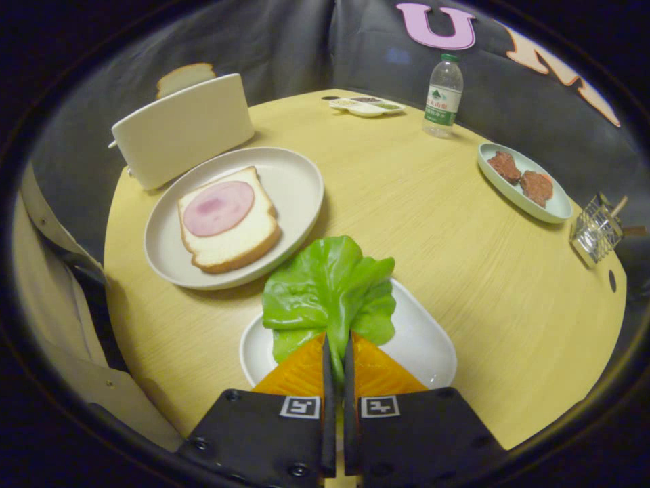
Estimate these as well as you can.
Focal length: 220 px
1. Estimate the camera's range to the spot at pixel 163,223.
The camera is separated from the spot at pixel 163,223 by 8.2 inches.
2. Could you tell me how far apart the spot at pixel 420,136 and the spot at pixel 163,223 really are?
The Euclidean distance from the spot at pixel 420,136 to the spot at pixel 163,223 measures 17.5 inches.
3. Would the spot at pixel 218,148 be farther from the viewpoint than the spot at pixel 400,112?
Nope
